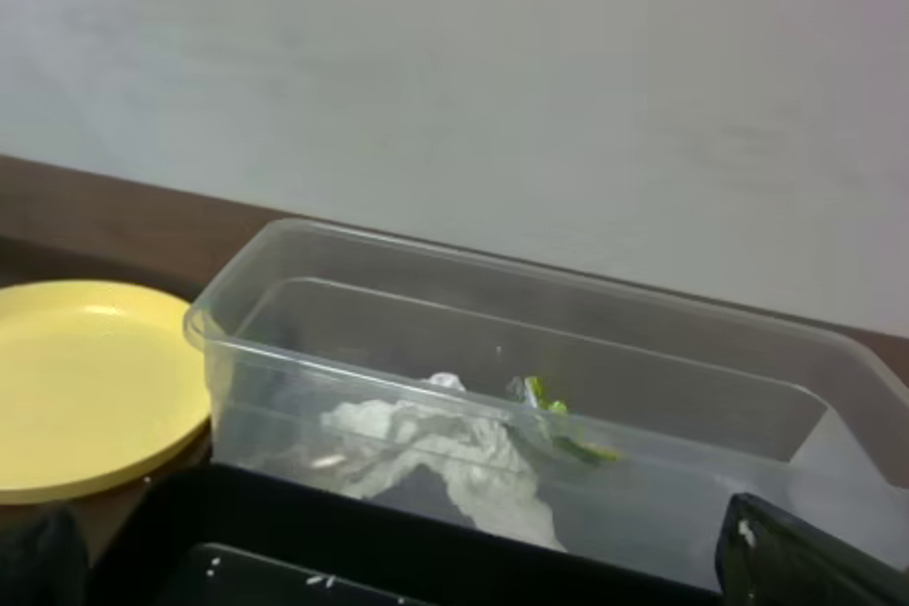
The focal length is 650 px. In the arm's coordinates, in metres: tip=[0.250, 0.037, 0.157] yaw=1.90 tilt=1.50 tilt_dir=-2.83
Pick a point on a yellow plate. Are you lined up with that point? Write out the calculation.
Yellow plate: at (26, 399)
Where the gripper would land if it went straight down: below the picture
Offset right in the picture ~ -0.181 m
Offset up in the picture ~ 0.215 m
Picture right, in the arm's axes = (cos(yaw), sin(yaw)) = (cos(1.90), sin(1.90)) = (-0.323, 0.946)
Picture up, in the arm's axes = (-sin(yaw), cos(yaw)) = (-0.946, -0.323)
Move = offset right * picture right + offset up * picture up = -0.181 * (-0.323, 0.946) + 0.215 * (-0.946, -0.323) = (-0.145, -0.241) m
Target = tip + move = (0.250, 0.037) + (-0.145, -0.241) = (0.105, -0.204) m
Distance to move = sqrt((-0.145)**2 + (-0.241)**2) = 0.281 m
Lined up (within 0.02 m)? 0.281 >= 0.02, so no
